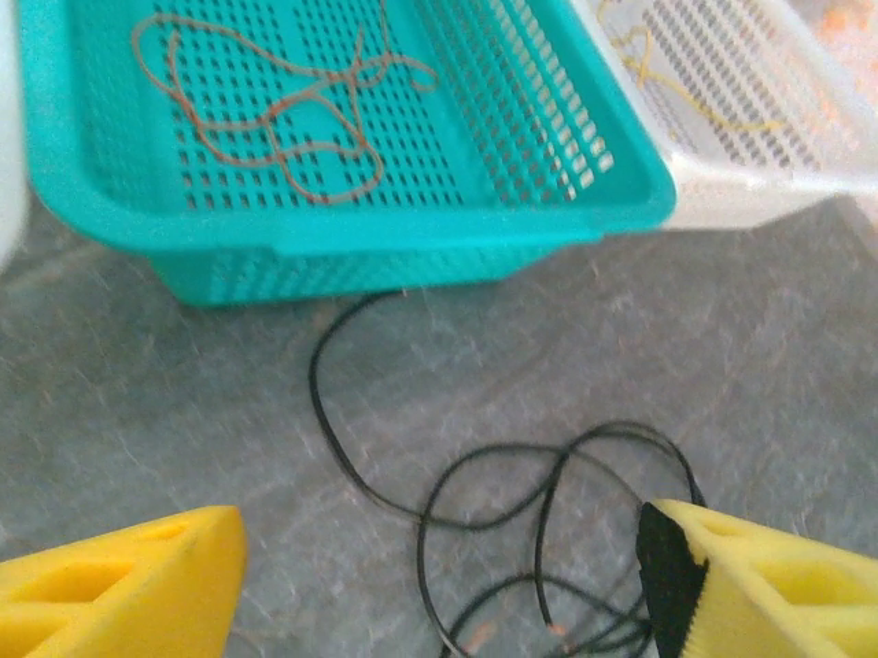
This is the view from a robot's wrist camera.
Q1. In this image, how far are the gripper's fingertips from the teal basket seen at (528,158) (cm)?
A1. 27.6 cm

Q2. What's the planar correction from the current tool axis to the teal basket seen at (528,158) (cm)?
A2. right 5.3 cm, up 2.4 cm

